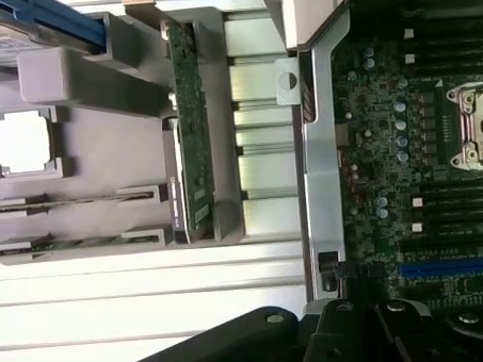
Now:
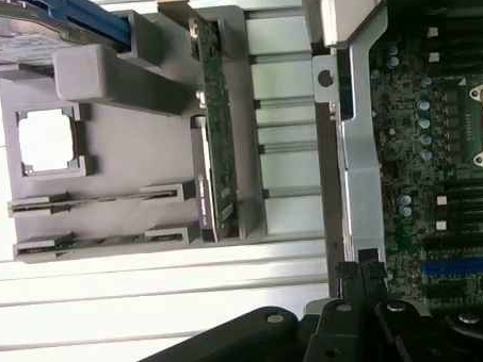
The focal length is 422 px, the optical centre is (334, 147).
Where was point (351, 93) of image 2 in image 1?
[313, 95]
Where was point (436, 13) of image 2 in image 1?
[411, 14]
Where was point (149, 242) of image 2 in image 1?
[126, 243]
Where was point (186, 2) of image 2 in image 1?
[153, 5]
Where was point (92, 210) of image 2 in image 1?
[69, 211]
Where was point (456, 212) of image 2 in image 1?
[433, 214]
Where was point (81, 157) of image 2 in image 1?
[58, 158]
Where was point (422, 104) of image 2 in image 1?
[399, 106]
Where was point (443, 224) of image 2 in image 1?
[418, 226]
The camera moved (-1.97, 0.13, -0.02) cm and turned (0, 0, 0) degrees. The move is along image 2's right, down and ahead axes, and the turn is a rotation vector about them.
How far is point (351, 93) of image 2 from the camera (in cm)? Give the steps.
Same point in image 1: (313, 95)
Lens distortion: small
With the camera's turn undone = (313, 95) rotated by (0, 0, 0) degrees = (313, 95)
Disparity in x = 313 − 351 = -38 px
Pixels from centre = 313 − 334 = -21 px
Depth = (focal length × move right − pixels from centre × move ahead) / disparity = (422 × (-1.97) − (-21) × (-0.02)) / (-38) = (-831.34 − 0.42) / (-38) = -831.76 / (-38) = 21.9 cm
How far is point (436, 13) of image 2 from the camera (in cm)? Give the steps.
Same point in image 1: (411, 14)
Lens distortion: small
With the camera's turn undone = (411, 14) rotated by (0, 0, 0) degrees = (411, 14)
Disparity in x = 411 − 436 = -25 px
Pixels from centre = 411 − 334 = 77 px
Depth = (focal length × move right − pixels from centre × move ahead) / disparity = (422 × (-1.97) − 77 × (-0.02)) / (-25) = (-831.34 − (-1.54)) / (-25) = -829.8 / (-25) = 33.2 cm
